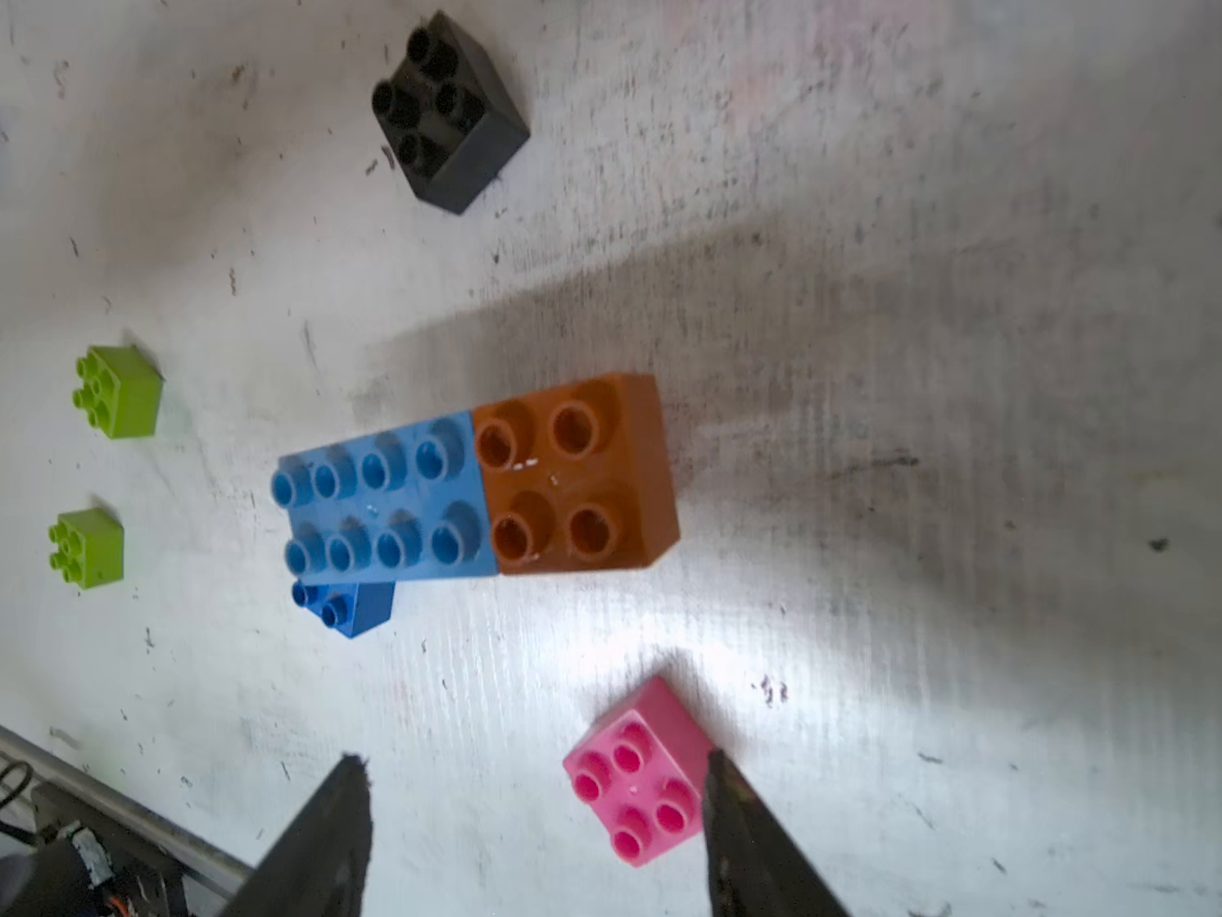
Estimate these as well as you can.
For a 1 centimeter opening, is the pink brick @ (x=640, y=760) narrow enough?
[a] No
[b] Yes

[a]

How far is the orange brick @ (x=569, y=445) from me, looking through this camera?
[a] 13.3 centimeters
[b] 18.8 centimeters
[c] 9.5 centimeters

[c]

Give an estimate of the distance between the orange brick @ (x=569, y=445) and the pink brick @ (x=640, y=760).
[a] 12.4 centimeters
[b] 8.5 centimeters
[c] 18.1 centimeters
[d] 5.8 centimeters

[b]

